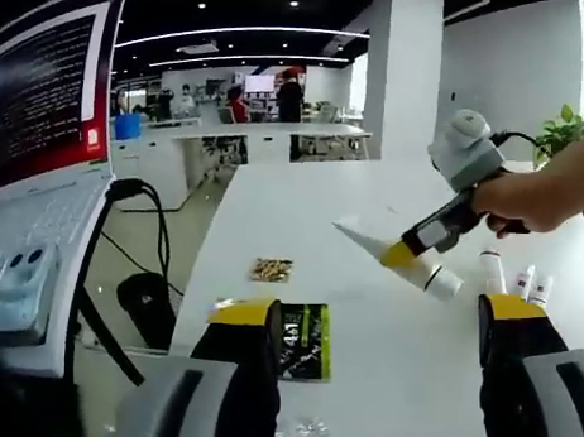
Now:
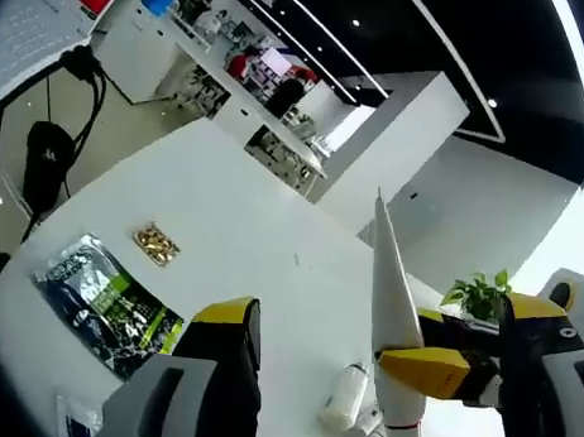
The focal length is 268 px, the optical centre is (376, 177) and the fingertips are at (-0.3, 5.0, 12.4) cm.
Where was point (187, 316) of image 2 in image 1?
[328, 301]
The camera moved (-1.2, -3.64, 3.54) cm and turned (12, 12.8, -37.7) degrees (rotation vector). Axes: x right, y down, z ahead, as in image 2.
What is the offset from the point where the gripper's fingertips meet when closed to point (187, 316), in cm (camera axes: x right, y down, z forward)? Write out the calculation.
In image 1: (328, 301)
Lens distortion: too large to triangulate
Depth ≈ 22.6 cm
Right of the camera ≈ -22.4 cm
Down from the camera ≈ 16.5 cm
From the fingertips = (right, down, depth) − fingertips = (-22.4, 16.5, 22.6) − (-0.3, 5.0, 12.4) = (-22.1, 11.5, 10.2) cm
Between the fingers? no
